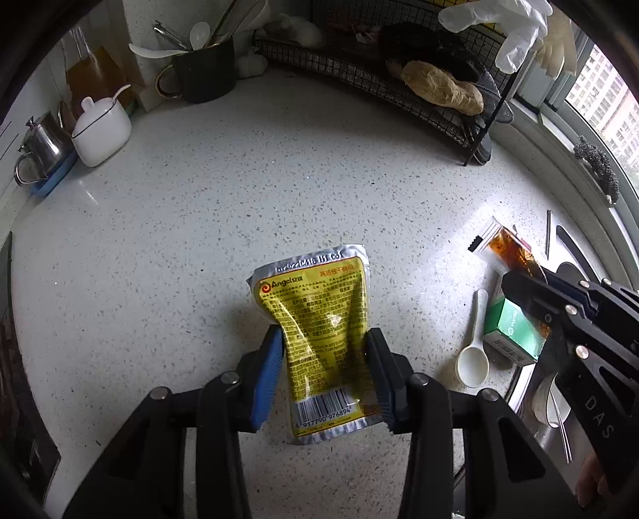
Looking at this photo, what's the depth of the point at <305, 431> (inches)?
3.8
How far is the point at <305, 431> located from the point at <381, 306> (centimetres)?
9.8
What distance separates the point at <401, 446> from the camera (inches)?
4.9
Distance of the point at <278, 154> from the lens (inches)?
8.5
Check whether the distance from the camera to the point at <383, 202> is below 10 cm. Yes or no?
no
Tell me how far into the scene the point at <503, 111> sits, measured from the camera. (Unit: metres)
0.175
